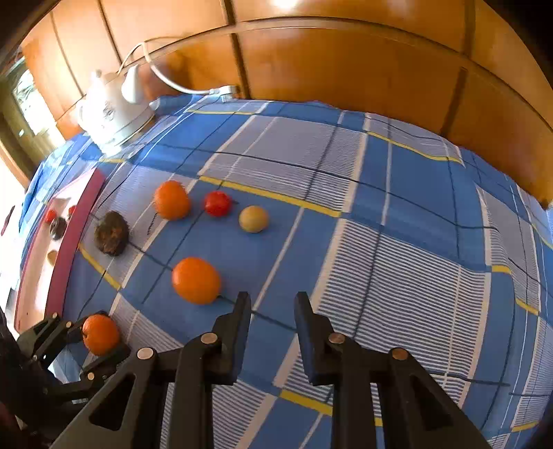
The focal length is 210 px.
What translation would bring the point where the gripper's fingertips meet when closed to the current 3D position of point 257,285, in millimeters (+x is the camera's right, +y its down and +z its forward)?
(-13, -1, 37)

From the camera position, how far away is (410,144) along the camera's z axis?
0.761 feet

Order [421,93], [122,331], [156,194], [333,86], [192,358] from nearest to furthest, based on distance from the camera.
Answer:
[192,358]
[122,331]
[156,194]
[421,93]
[333,86]

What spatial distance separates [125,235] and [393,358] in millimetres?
250

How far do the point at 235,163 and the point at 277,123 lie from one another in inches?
4.00

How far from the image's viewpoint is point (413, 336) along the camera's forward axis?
0.413 feet

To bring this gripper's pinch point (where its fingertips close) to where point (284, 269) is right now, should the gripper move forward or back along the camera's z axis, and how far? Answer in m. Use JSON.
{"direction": "forward", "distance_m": 0.041}

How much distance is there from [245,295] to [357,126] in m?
0.275

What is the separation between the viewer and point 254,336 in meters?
0.145

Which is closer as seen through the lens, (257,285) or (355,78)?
(257,285)

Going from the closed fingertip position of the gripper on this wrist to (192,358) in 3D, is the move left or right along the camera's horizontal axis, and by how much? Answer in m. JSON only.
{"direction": "left", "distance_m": 0.030}

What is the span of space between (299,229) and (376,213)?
0.078 meters

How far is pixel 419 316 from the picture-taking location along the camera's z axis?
0.435 ft

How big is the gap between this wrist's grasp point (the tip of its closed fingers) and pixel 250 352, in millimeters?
49

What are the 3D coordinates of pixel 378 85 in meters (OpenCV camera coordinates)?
(0.172, -0.251, 0.242)

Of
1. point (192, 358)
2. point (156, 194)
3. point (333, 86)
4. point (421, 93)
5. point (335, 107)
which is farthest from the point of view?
point (335, 107)

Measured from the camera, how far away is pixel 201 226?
201 mm

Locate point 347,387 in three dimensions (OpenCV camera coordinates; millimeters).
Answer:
(26, 50, 57)

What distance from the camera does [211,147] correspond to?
265 mm

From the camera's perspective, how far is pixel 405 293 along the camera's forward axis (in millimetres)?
145

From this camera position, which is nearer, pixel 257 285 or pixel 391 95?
pixel 257 285

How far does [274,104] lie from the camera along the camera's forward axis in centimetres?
31.0

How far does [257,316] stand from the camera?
0.500 ft

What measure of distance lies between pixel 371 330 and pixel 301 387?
0.065 m

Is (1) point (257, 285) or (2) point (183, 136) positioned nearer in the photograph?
(1) point (257, 285)

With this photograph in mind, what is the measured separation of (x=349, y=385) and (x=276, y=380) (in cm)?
8.7

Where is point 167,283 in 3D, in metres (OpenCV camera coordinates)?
(-0.094, 0.039, 0.173)
